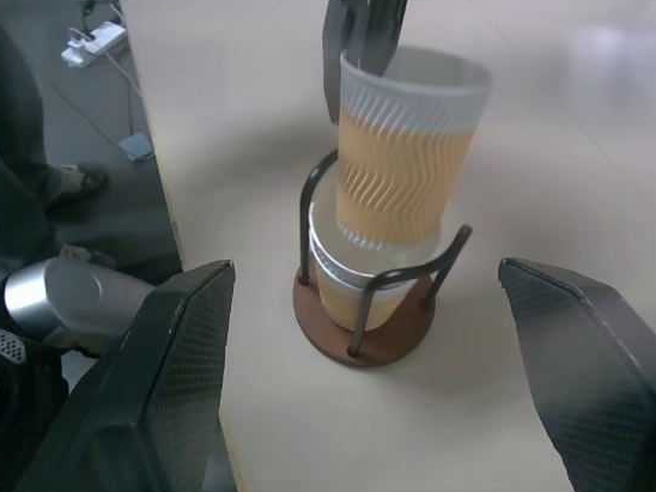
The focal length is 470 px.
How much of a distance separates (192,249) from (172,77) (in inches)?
7.66

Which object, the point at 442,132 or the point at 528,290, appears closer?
the point at 528,290

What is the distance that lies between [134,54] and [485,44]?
14.54 inches

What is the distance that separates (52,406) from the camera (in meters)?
0.385

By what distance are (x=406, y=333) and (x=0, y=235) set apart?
2.948ft

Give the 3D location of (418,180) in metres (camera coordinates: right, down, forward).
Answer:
(0.039, -0.029, 0.204)

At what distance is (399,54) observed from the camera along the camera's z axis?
0.203 metres

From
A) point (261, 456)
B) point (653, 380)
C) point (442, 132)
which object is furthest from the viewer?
point (261, 456)

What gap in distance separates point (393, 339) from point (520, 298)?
25.0 centimetres

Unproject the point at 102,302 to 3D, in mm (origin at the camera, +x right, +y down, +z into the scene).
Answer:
(-231, 57, 480)

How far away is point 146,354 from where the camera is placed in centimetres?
6.6

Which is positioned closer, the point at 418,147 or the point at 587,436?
the point at 587,436

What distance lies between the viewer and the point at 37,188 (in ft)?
3.358

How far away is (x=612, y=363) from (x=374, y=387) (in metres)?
0.273

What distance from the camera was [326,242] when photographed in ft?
0.834

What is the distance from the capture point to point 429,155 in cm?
19.3

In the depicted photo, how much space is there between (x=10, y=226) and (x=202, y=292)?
1.021 metres

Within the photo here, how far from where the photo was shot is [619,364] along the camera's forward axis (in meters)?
0.066

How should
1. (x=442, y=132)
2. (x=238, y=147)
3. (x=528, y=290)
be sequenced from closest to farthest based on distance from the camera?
(x=528, y=290)
(x=442, y=132)
(x=238, y=147)

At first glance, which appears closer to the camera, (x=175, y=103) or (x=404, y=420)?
(x=404, y=420)

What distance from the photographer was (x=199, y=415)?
0.077m

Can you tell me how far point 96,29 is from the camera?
4.809 feet

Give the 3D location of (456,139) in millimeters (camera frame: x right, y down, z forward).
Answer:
(52, -43, 191)
